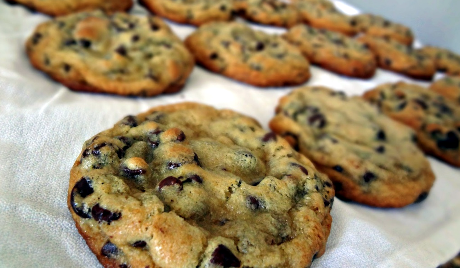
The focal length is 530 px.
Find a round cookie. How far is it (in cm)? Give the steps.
Position in the image: (111, 54)
Edge pixels: (25, 44), (194, 63)
Apparent size = √((194 − 25)² + (63 − 44)²) = 170 px
Actual size ≈ 8.6 cm
Depth = focal length × actual size ÷ apparent size = 530 × 8.6 ÷ 170 = 26.8 cm
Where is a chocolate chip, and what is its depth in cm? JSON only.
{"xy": [104, 214], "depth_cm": 16.7}
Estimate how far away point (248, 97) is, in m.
0.282
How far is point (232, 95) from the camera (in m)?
0.279
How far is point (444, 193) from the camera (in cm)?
26.3
